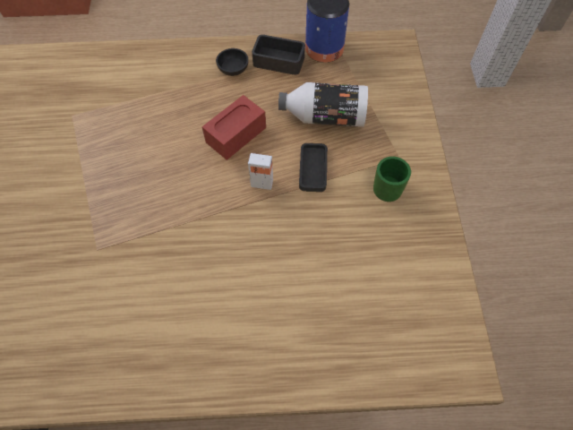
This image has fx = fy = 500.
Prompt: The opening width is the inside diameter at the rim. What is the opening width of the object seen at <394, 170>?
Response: 4 centimetres

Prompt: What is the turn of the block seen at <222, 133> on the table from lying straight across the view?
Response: 46°

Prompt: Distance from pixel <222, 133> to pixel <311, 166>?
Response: 15 centimetres

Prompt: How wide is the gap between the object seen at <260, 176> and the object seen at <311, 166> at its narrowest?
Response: 4 centimetres

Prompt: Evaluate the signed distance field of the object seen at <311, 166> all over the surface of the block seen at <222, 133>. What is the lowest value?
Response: 8 centimetres

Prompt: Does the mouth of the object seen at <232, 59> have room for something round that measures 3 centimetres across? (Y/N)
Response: Y

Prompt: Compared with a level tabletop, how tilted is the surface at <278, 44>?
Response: 89°

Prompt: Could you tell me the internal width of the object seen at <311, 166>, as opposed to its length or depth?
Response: 4 centimetres

